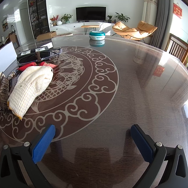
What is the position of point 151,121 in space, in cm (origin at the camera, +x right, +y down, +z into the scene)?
(9.4, 4.4, 11.9)

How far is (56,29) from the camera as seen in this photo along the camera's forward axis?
6.798 ft

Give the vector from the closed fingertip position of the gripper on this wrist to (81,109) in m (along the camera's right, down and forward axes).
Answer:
(-0.019, -0.021, 0.007)

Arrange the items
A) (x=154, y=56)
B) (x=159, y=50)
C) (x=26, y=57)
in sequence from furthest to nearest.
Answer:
(x=159, y=50) > (x=154, y=56) > (x=26, y=57)

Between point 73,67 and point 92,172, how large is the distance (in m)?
0.209

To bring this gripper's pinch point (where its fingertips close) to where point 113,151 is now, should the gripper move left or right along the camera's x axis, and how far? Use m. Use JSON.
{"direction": "right", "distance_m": 0.027}

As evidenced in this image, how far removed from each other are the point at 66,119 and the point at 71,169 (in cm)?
7.2

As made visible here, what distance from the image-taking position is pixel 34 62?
181 millimetres

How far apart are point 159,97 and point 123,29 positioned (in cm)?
200.4

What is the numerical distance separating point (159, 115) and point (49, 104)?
0.195 meters

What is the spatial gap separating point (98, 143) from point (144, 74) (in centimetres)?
19.1

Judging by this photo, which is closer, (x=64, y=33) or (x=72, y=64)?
(x=72, y=64)

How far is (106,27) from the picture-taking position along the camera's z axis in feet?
6.542

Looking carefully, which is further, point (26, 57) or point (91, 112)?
point (26, 57)

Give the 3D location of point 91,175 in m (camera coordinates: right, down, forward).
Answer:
(-0.003, 0.097, 0.074)

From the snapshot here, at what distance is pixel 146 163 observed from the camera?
7.8 cm

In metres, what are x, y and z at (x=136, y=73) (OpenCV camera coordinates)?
(0.104, -0.052, 0.197)

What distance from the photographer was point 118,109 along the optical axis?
13.5 centimetres

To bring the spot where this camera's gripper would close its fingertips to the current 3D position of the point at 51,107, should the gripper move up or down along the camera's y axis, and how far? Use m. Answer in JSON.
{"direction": "up", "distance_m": 0.023}

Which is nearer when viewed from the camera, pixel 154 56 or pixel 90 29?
pixel 154 56

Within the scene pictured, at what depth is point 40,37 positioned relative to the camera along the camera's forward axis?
1.985 metres

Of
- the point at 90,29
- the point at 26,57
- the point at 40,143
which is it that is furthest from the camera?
the point at 90,29

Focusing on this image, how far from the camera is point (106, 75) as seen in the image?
184mm

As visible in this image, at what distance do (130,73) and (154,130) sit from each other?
134 mm

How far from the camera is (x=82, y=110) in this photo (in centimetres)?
13.2

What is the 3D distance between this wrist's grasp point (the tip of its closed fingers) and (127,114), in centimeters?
5.4

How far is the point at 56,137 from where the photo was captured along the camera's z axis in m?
0.104
